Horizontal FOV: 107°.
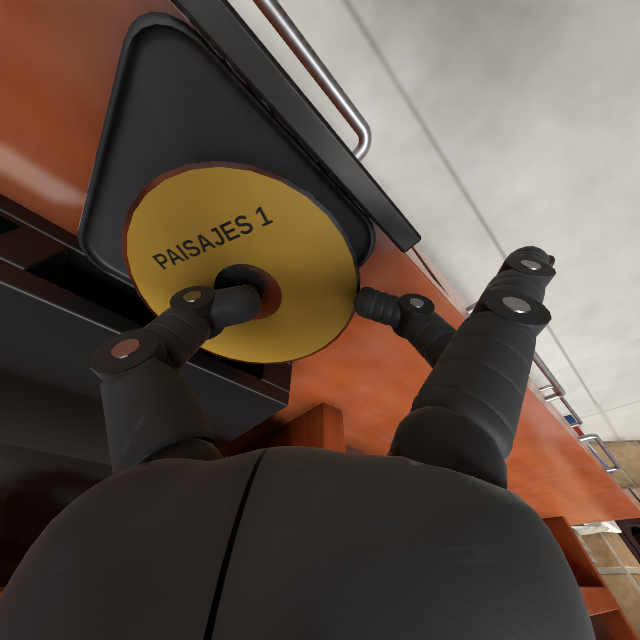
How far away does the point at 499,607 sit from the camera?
24mm

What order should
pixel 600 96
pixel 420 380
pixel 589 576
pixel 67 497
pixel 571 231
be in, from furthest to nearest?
pixel 589 576 > pixel 571 231 > pixel 600 96 > pixel 67 497 > pixel 420 380

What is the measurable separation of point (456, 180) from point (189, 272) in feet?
2.137

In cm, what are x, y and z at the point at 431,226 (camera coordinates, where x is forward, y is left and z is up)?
(61.8, -29.3, 24.6)

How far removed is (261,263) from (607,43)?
761 millimetres

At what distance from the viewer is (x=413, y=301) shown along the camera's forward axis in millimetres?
109

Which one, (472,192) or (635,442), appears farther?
(635,442)

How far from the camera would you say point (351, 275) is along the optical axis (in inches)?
4.68

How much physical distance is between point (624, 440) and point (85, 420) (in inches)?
104.02

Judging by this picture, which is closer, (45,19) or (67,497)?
(45,19)

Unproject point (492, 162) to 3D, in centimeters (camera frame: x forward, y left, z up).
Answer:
(52.6, -38.6, 35.2)

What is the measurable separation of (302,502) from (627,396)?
1.949 meters

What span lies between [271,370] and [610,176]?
2.877 ft

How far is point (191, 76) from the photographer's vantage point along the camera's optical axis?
95mm

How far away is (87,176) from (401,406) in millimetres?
353

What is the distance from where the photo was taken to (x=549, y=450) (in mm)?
407

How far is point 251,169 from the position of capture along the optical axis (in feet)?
0.293

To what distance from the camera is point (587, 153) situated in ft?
1.692

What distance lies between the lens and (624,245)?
655 mm

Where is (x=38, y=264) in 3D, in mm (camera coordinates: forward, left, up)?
(134, 160, 32)

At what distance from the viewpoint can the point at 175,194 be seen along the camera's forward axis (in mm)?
95

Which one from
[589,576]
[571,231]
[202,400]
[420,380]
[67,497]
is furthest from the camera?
[589,576]

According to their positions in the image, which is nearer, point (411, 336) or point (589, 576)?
point (411, 336)
